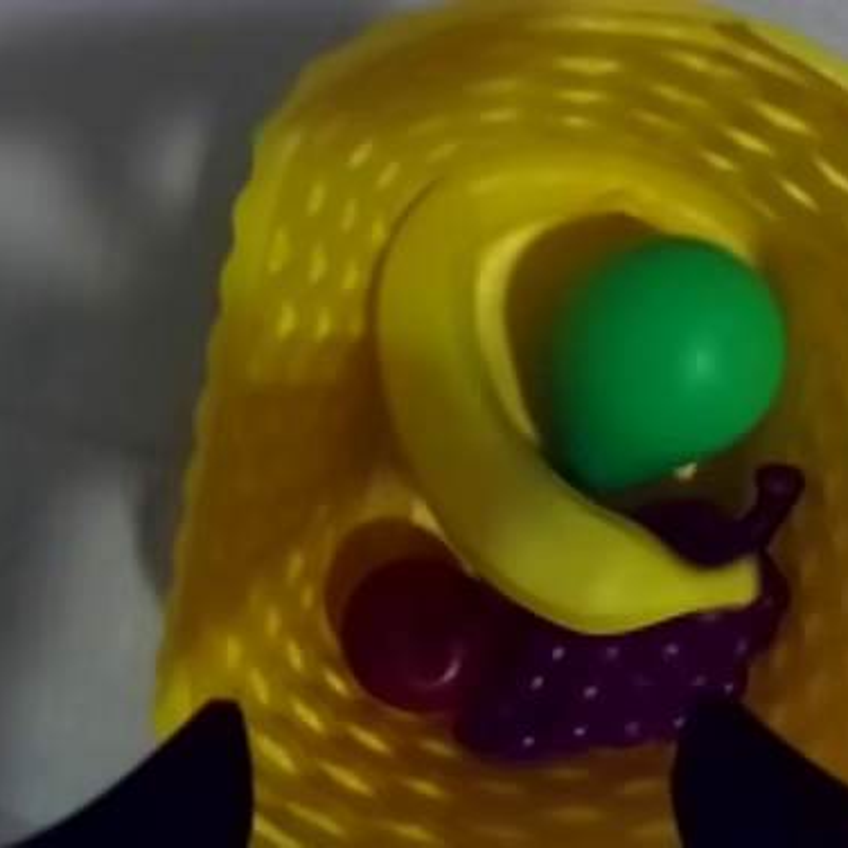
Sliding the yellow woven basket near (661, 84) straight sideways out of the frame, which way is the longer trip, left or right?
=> left
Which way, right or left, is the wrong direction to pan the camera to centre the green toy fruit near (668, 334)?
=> left
